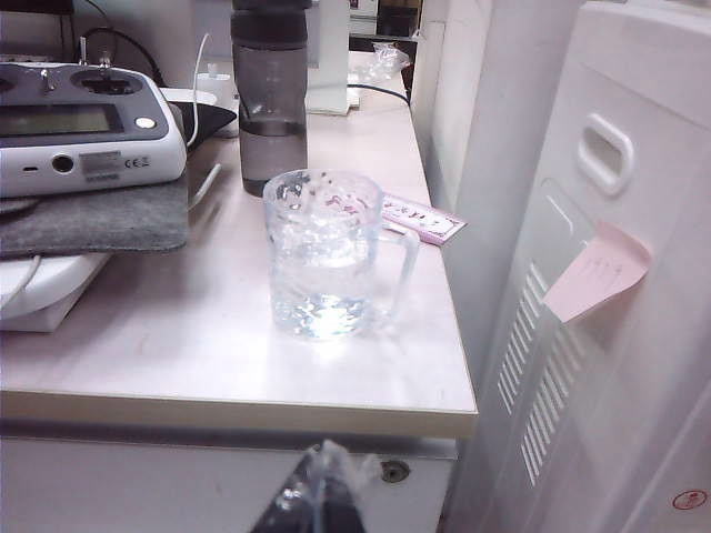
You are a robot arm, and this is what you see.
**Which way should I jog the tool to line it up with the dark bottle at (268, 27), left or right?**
left

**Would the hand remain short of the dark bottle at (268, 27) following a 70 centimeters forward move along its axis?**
no

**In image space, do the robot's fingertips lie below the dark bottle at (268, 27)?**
yes

